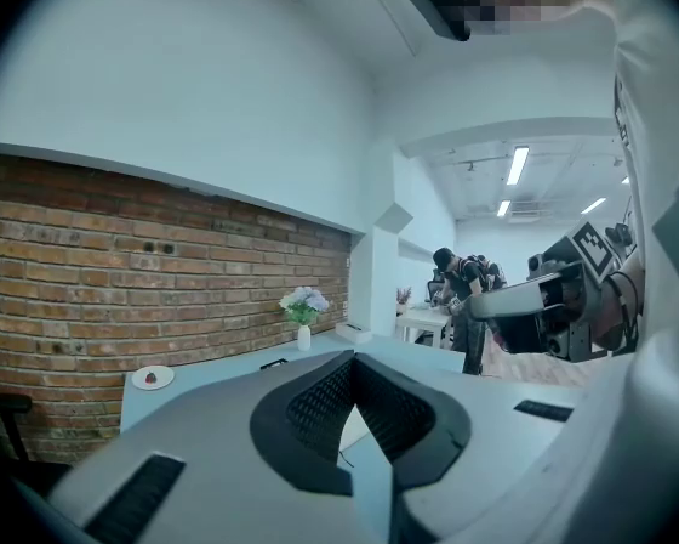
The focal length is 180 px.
Depth check: is the spot at (262, 145) in front of the white vase from the camera's point of view? (yes/no)
If it isn't there, say "N/A".

Yes

